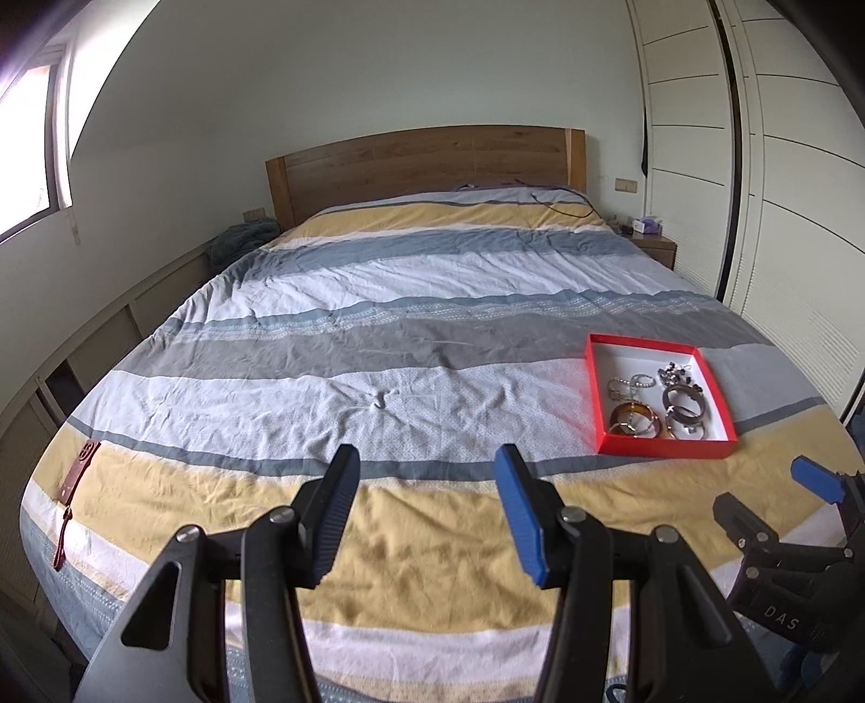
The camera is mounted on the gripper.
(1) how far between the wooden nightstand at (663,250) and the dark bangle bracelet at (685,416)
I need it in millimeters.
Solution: Approx. 1634 mm
